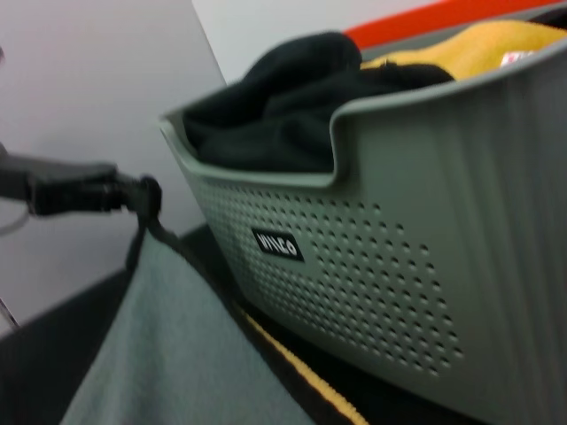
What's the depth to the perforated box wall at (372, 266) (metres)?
0.281 metres.
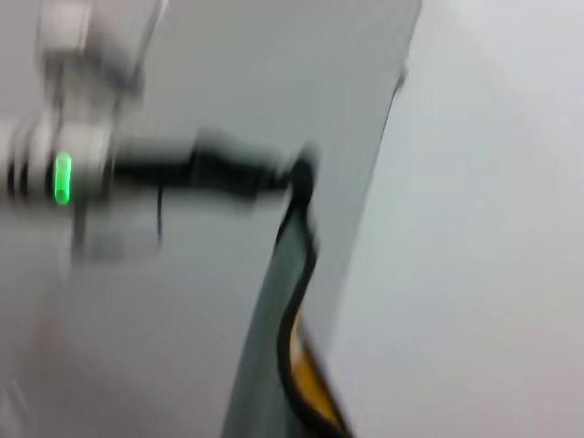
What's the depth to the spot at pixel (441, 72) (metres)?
0.851 metres.
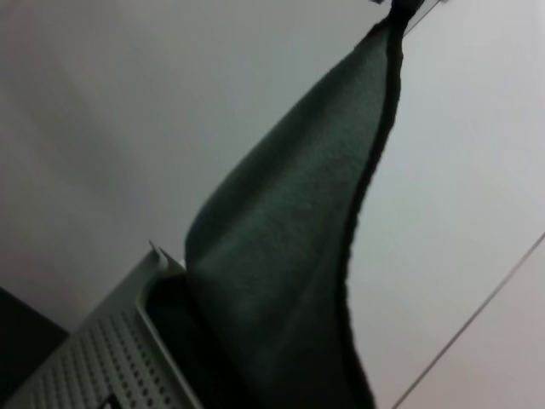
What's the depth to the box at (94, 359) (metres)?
0.392 metres.
